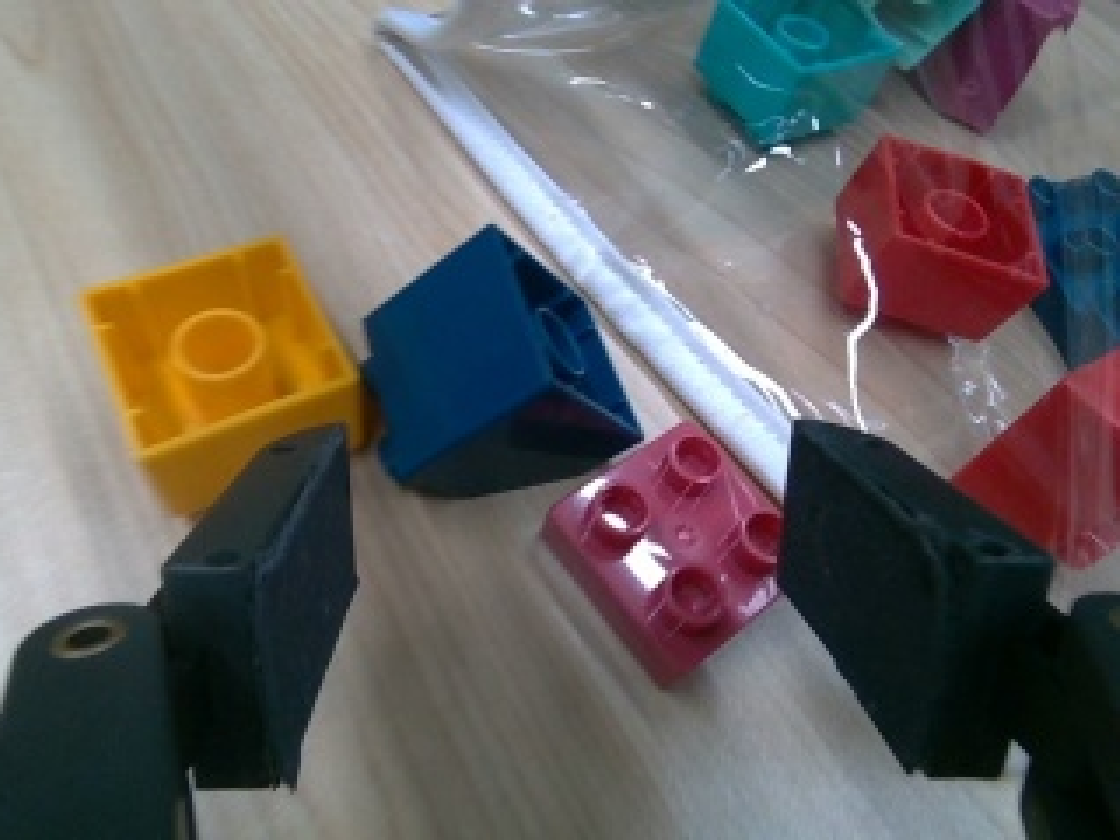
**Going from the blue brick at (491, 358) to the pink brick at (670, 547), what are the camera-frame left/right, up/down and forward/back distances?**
0.027 m to the right, 0.029 m down, 0.003 m forward

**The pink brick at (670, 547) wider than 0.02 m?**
Yep

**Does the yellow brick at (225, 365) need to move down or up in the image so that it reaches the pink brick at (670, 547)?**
Down

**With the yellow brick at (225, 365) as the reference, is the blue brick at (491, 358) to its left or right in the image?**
Right

